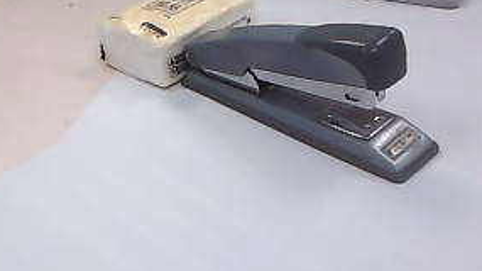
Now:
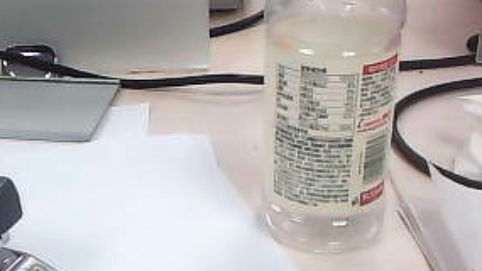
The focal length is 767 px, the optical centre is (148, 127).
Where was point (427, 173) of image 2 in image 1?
out of view
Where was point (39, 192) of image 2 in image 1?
hidden
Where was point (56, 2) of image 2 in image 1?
out of view
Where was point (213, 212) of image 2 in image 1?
out of view
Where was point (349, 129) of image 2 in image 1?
out of view
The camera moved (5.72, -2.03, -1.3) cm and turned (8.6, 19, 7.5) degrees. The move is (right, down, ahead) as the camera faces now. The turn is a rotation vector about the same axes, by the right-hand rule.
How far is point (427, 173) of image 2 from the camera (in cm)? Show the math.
Match in image 1: out of view, so can't triangulate
Depth ~ 46.1 cm
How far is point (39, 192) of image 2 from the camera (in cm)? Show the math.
Match in image 1: hidden, so can't triangulate
Depth ~ 46.2 cm
